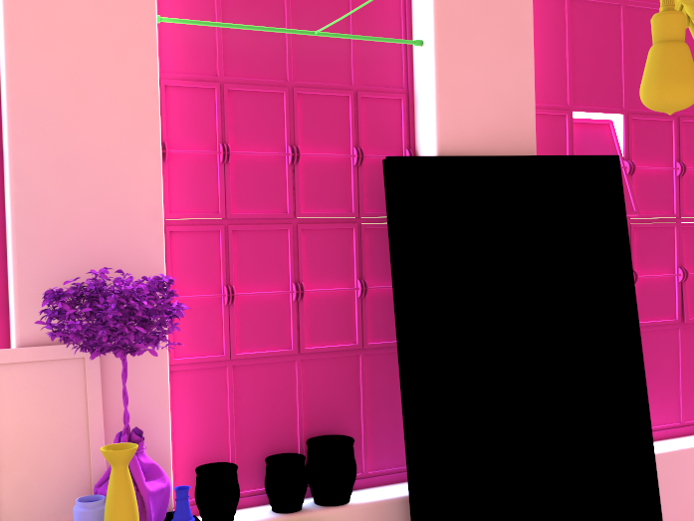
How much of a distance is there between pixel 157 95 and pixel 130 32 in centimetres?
25

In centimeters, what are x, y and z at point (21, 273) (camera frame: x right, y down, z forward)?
(-117, 5, 321)

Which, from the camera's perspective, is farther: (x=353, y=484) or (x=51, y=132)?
(x=353, y=484)

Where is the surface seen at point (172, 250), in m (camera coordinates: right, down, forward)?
(-0.72, -0.04, 3.66)

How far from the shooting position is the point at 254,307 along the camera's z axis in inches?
150

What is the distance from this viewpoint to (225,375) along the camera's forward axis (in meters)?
3.75

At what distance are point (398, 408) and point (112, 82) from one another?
192 cm

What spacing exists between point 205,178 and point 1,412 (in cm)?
122

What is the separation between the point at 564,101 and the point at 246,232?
1.84m

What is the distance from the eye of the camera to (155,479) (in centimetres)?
307

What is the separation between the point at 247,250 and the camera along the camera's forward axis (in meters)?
3.79

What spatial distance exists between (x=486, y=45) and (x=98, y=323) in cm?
218

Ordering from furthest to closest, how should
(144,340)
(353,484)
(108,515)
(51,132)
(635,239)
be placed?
(635,239)
(353,484)
(51,132)
(144,340)
(108,515)

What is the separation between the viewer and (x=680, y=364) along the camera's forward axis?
15.9 ft

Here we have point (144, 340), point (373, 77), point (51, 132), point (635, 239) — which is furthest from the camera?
point (635, 239)

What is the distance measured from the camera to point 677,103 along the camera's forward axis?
1508 millimetres

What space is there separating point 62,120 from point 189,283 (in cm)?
83

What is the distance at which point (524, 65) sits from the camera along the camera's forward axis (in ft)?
13.6

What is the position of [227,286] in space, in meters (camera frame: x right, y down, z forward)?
(-0.50, 0.11, 3.75)

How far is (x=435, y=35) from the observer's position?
393 centimetres

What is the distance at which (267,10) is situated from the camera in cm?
383

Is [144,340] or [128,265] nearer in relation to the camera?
[144,340]

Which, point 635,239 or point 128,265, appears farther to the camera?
point 635,239
